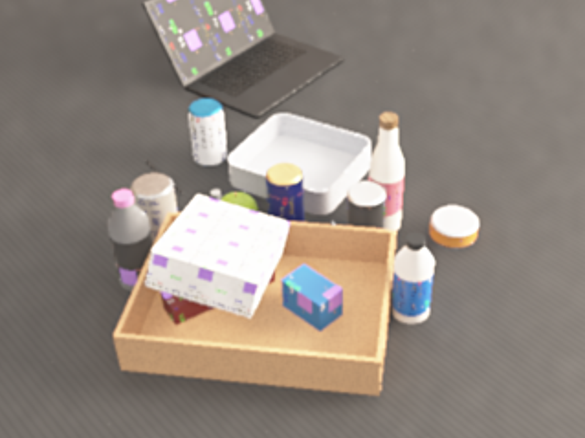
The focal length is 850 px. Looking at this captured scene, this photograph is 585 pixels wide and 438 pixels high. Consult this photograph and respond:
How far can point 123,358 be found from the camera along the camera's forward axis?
1306 millimetres

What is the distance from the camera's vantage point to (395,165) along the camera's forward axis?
1471mm

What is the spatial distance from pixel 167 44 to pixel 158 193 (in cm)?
57.2

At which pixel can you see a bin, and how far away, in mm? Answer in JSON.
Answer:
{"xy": [303, 149], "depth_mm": 1773}

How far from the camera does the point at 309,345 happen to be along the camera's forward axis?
53.00 inches

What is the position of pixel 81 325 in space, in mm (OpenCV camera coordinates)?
(-344, 174, 1402)

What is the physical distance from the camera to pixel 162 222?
1524 mm

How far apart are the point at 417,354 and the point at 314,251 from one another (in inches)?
11.03

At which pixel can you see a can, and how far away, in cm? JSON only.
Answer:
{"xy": [285, 193], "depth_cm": 149.9}

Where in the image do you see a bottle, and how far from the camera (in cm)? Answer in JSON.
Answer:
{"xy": [129, 239], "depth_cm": 138.7}

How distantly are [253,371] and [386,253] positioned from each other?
0.341 m

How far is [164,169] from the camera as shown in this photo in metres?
1.737

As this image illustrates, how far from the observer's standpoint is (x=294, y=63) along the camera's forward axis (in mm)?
2040

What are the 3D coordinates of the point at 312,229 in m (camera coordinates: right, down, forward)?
(0.035, 0.019, 1.469)

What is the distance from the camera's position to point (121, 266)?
1.430 m

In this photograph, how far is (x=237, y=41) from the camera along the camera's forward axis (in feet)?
6.828

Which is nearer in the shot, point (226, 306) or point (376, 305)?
point (226, 306)

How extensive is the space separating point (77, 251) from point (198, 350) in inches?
15.58
